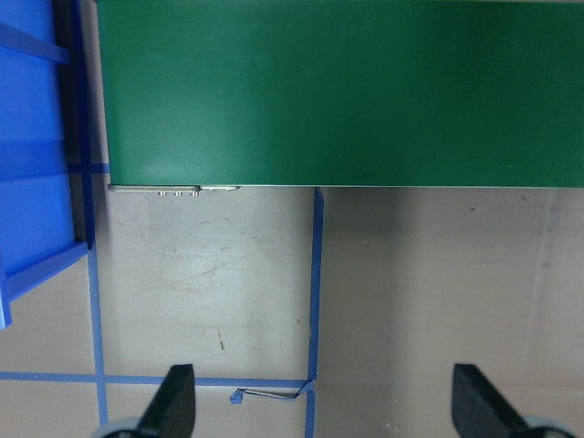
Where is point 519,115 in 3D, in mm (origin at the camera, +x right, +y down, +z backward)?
(189, -89, -365)

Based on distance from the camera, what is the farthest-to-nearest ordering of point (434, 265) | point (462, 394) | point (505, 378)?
1. point (505, 378)
2. point (434, 265)
3. point (462, 394)

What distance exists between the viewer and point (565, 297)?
18.66 inches

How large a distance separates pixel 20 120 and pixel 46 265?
13.0 centimetres

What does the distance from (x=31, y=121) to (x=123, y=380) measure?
0.302 meters

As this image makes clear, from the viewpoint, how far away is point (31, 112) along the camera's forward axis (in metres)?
0.379

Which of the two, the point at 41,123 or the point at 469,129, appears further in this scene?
the point at 41,123

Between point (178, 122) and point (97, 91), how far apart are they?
12.2 centimetres

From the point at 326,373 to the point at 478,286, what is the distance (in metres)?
0.199

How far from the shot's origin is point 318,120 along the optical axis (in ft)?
1.204

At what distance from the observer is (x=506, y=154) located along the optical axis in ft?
1.225

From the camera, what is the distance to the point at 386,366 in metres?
0.493

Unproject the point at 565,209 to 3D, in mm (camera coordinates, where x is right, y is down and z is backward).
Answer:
(282, -11, -451)

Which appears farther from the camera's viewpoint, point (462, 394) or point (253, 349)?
point (253, 349)

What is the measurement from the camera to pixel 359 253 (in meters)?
0.462

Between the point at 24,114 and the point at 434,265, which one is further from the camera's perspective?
the point at 434,265

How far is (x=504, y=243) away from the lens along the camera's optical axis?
1.507ft

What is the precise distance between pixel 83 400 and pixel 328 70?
0.465m

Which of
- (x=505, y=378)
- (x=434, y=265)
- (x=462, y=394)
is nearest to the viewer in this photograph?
(x=462, y=394)

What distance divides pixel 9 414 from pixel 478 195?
60.2cm

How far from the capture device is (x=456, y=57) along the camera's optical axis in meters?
0.356

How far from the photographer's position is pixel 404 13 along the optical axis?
1.146 ft

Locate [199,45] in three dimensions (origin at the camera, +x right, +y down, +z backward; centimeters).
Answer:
(-8.3, -14.5, -35.4)
